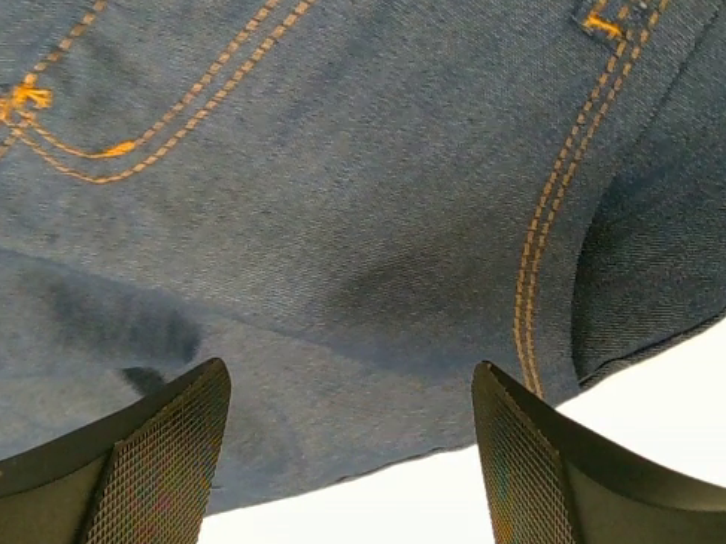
- Point to the denim, then give the depth in millimetres.
- x=343, y=164, 167 millimeters
- Am I right that the surface at x=224, y=412 is closer to the camera than the surface at x=452, y=459, or not? Return a boolean.
- True
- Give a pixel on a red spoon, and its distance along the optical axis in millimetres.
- I don't see any red spoon in this image.
- closest to cam between the surface at x=57, y=473 and the surface at x=521, y=227? Reply in plain English.
- That would be the surface at x=57, y=473.
